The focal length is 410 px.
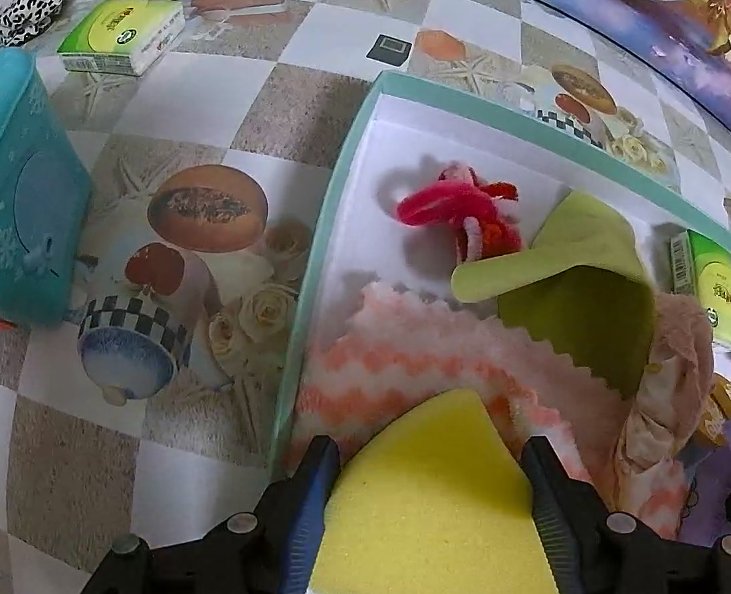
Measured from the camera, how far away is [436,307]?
14.9 cm

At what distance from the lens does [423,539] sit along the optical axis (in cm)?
9.4

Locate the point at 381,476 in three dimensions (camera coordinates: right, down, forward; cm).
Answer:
(0.3, 4.7, 10.1)

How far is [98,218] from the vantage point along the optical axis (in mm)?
149

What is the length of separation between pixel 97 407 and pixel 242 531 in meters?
0.095

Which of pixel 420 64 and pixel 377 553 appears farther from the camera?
pixel 420 64

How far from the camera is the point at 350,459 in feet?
0.355

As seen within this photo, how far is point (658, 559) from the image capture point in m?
0.051

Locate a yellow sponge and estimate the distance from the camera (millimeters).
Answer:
(428, 523), 96 millimeters

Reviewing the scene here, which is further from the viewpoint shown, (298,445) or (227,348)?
(227,348)

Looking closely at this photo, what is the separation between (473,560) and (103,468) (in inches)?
5.30

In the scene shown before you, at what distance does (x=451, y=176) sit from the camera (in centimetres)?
15.8

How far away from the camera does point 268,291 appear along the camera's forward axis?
5.98 inches

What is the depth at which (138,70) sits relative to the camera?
16.9 centimetres

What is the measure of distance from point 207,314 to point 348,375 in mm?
60

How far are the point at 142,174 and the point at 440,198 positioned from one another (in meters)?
0.130

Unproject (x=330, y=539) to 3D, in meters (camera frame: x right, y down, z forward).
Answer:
(-0.011, 0.065, 0.097)

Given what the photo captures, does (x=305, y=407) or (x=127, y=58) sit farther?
(x=127, y=58)

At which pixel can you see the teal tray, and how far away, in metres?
(321,256), 0.133 metres
